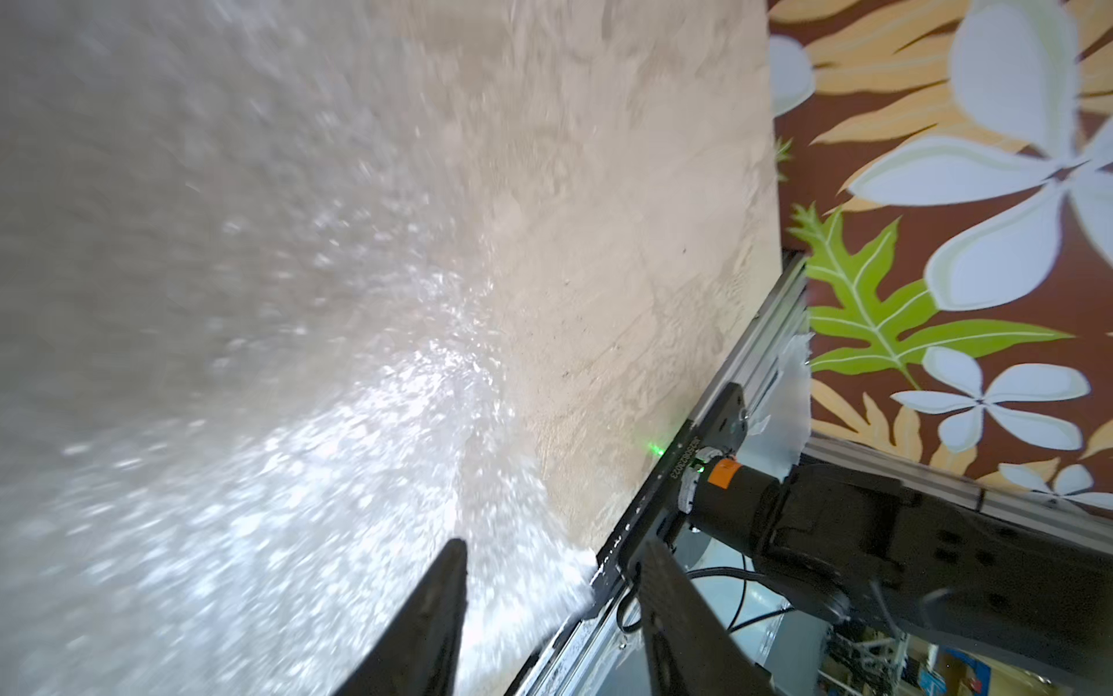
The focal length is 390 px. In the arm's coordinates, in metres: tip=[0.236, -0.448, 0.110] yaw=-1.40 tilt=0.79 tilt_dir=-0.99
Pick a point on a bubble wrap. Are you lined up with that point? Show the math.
Bubble wrap: at (261, 428)
Spot straight below the gripper: (400, 438)
Gap right in the image ≈ -0.046 m
Gap up in the image ≈ 0.016 m
Image right, in the arm's axes = (cos(yaw), sin(yaw)) = (cos(-1.40), sin(-1.40)) = (0.170, -0.985)
Image up, in the arm's axes = (-sin(yaw), cos(yaw)) = (0.985, 0.170)
Move = gap right × image right + gap up × image up = -0.046 × (0.170, -0.985) + 0.016 × (0.985, 0.170) = (0.008, 0.048) m
Goal = tip + move = (0.236, -0.448) + (0.008, 0.048) = (0.244, -0.400) m
Distance to move = √(0.008² + 0.048²) = 0.049 m
Lined up (within 0.02 m)? 0.049 ≥ 0.02, so no
